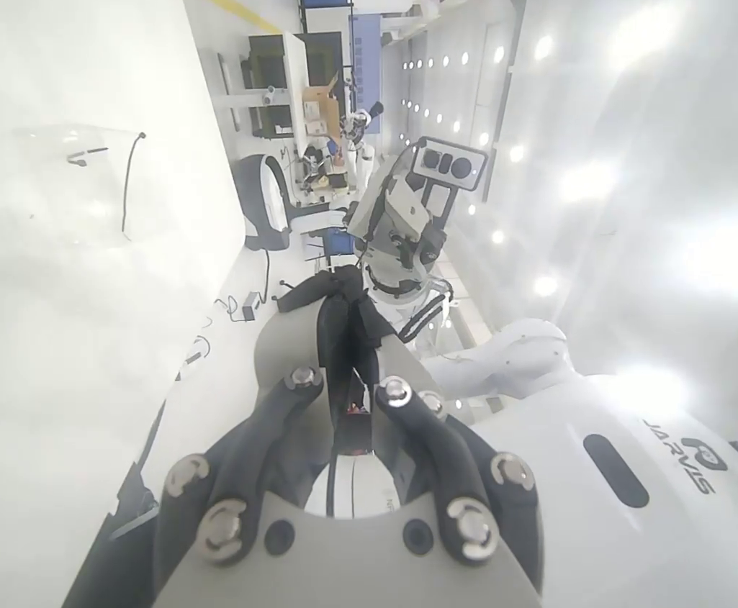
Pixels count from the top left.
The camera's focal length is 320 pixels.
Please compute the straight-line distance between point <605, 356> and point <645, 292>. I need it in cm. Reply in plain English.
Straight-line distance, point <605, 356> to point <645, 292>: 92.2 cm.
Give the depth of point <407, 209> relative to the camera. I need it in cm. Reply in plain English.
Point <407, 209> is at a depth of 21.7 cm.
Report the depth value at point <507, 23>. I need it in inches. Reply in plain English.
The depth of point <507, 23> is 195.4 in.
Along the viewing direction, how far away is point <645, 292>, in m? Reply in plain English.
In this image, the depth of point <645, 292> is roughly 3.639 m.
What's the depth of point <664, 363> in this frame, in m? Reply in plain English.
The camera is separated from point <664, 363> by 3.532 m.
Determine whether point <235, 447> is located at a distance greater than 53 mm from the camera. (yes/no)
Yes.
